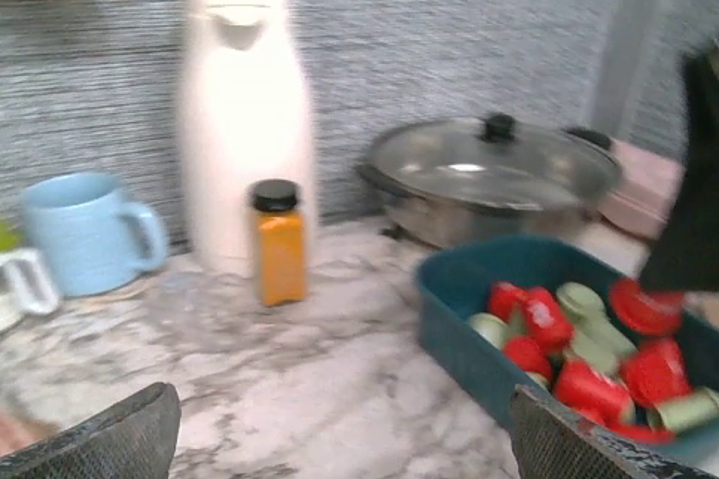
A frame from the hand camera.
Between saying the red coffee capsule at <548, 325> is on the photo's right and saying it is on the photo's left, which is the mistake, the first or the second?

the second

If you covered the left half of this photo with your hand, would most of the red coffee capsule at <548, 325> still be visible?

yes

